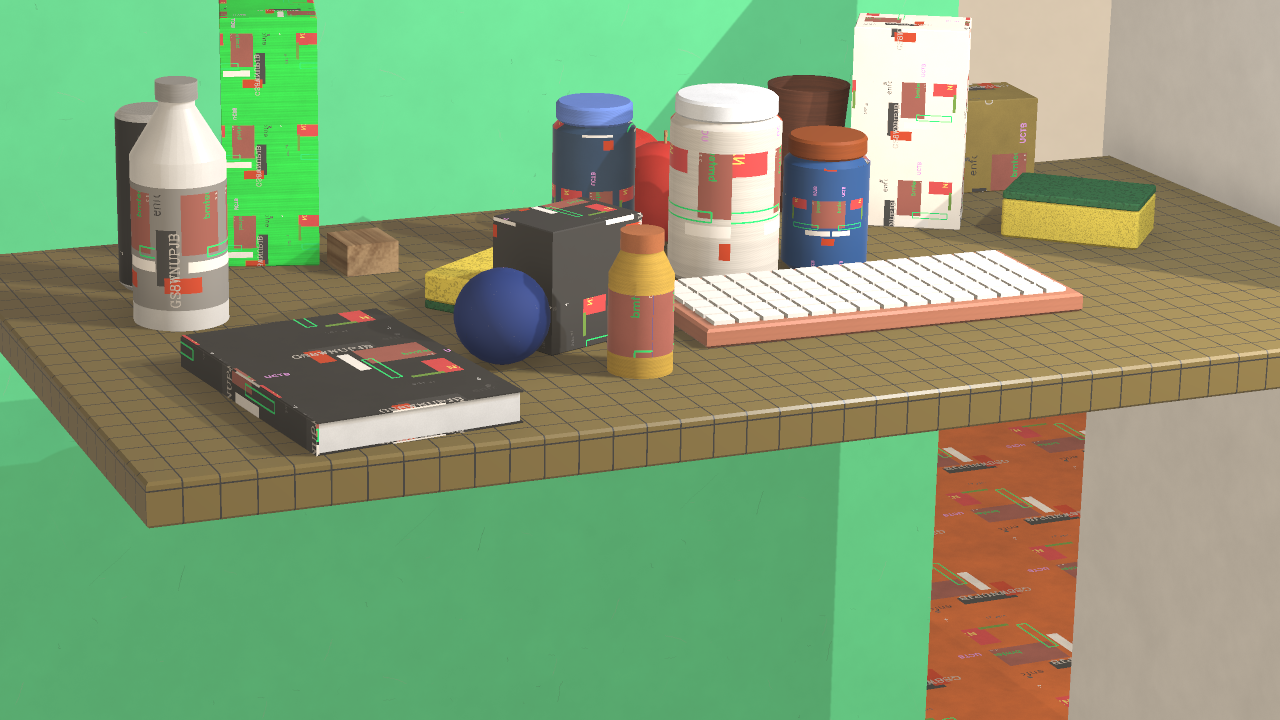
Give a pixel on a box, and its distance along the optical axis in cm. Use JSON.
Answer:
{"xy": [270, 131], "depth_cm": 245.6}

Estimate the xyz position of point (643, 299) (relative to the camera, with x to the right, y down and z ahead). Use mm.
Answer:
(2, -41, 2212)

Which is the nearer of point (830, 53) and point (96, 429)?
point (96, 429)

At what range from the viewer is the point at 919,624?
10.939 feet

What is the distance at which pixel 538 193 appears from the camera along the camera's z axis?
302.8 centimetres

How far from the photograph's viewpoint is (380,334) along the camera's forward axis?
88.24 inches

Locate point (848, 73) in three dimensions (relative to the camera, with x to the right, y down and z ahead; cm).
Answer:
(19.9, -27.4, 312.5)

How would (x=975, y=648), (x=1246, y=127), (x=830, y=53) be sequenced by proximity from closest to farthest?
1. (x=1246, y=127)
2. (x=830, y=53)
3. (x=975, y=648)

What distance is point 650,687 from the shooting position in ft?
10.582

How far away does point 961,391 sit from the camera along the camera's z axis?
222.5cm

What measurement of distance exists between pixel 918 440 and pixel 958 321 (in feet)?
2.985

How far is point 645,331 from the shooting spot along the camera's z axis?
2.218m

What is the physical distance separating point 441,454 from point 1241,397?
2.984 feet

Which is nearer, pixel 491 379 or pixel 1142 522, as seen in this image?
pixel 491 379

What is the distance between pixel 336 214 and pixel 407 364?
2.618ft

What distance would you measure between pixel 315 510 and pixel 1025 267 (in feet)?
2.772

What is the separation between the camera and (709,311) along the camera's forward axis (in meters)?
2.329

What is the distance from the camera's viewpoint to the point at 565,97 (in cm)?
250.4

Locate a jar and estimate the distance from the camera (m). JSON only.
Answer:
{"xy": [724, 180], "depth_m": 2.421}
